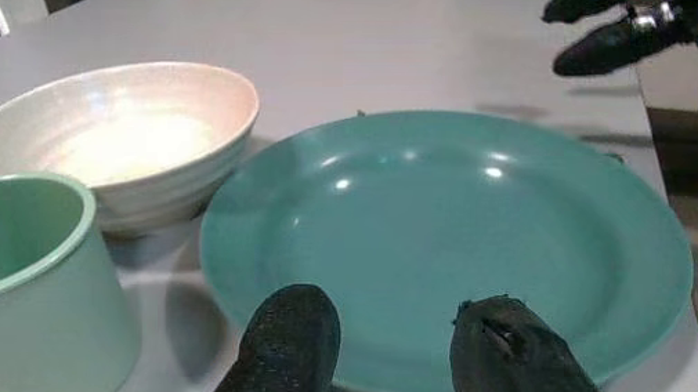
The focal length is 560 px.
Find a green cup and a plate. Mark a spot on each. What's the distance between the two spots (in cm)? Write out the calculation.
Green cup: at (15, 311), depth ≈ 19.5 cm
Plate: at (415, 214), depth ≈ 32.5 cm
Offset in the image plane ≈ 16.2 cm
Depth offset = 32.5 - 19.5 = 13.0 cm
Straight-line distance = sqrt(offset in the image plane^2 + depth offset^2) = sqrt(16.2^2 + 13.0^2) = 20.8 cm
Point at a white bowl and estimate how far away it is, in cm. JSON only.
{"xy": [154, 134], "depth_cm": 37.7}
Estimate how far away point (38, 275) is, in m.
0.194
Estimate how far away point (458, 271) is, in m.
0.290
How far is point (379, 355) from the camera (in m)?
0.250
